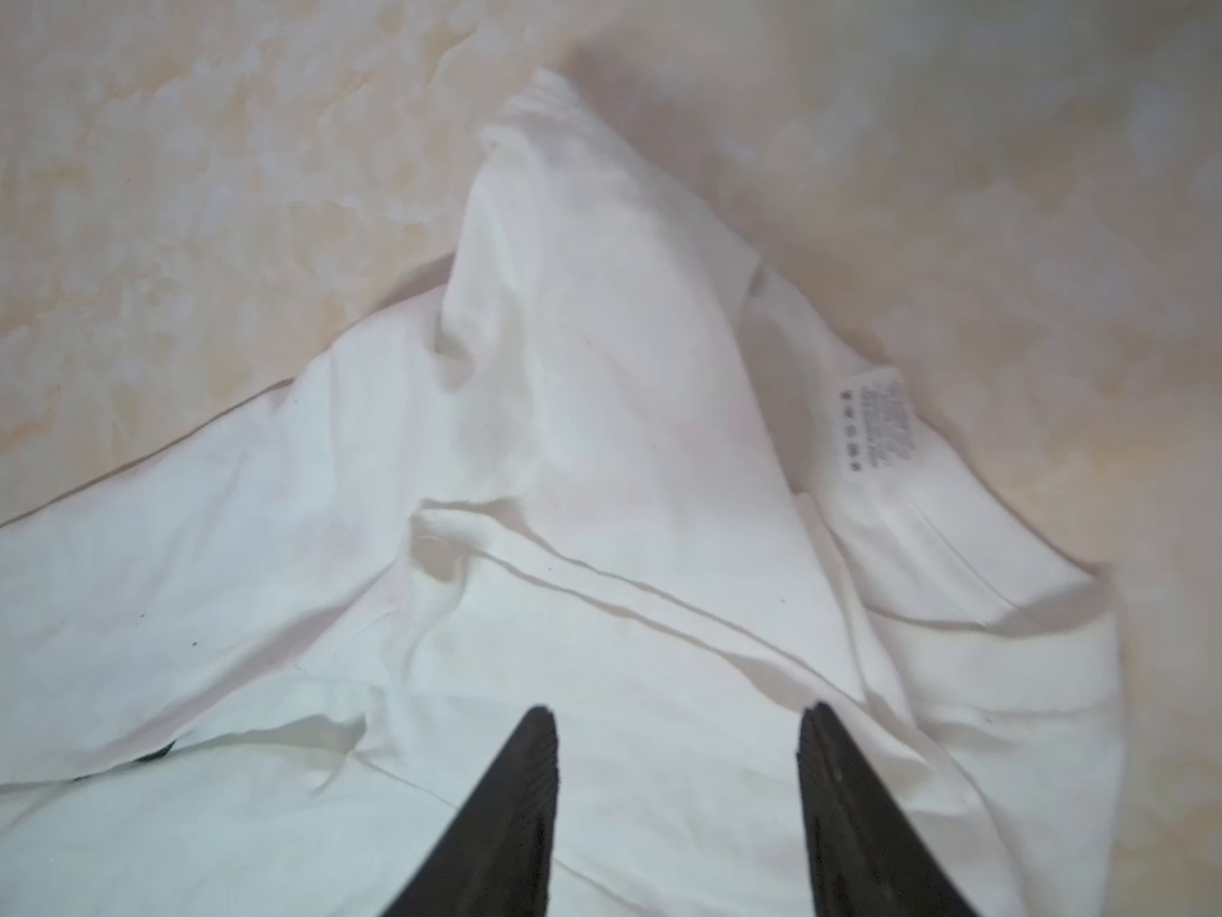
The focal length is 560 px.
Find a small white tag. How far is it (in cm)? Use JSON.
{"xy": [873, 422], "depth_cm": 17.6}
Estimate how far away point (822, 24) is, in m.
0.17
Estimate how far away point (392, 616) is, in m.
0.22
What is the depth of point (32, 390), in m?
0.28
